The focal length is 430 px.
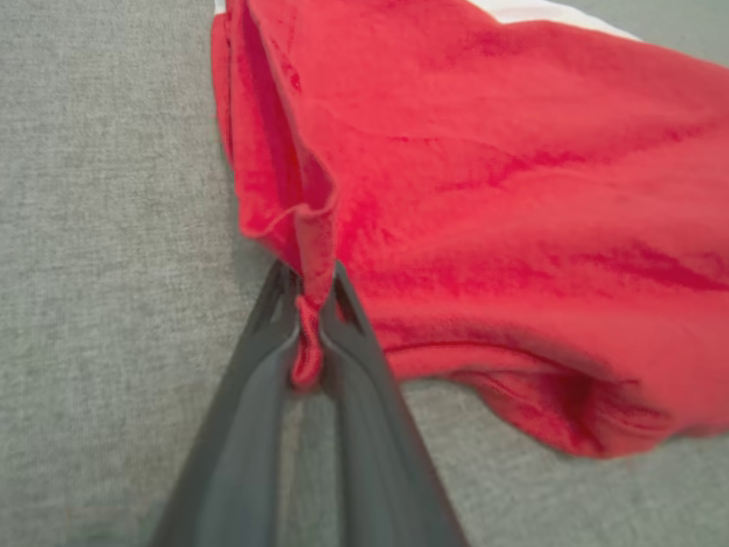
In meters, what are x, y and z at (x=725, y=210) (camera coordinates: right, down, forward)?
(0.111, -0.020, 0.147)

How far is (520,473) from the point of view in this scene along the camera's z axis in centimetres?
10.2

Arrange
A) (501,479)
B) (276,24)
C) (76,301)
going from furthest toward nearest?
(276,24)
(501,479)
(76,301)

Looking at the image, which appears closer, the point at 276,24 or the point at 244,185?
the point at 244,185

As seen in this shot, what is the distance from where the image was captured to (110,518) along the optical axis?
69mm

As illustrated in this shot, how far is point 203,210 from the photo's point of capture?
9.9 cm

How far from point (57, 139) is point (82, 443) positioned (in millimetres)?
74

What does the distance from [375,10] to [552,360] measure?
125 millimetres

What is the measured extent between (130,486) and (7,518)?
20 mm

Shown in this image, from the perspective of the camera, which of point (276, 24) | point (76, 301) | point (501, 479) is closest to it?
point (76, 301)

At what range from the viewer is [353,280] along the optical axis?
0.103m

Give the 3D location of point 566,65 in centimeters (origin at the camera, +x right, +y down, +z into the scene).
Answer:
(7.4, -7.7, 16.6)

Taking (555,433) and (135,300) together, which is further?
(555,433)

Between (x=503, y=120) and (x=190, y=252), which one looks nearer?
(x=190, y=252)

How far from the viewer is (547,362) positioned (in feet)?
0.354

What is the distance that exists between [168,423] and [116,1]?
13.7cm

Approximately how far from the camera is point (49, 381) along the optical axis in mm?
73

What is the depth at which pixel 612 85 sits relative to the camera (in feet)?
0.558

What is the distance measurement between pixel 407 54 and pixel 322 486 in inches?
5.25

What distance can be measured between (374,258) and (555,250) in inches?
1.94

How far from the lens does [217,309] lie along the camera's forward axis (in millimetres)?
91

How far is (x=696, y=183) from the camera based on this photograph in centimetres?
15.3

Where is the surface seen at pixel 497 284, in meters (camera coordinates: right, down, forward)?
(0.033, 0.003, 0.115)
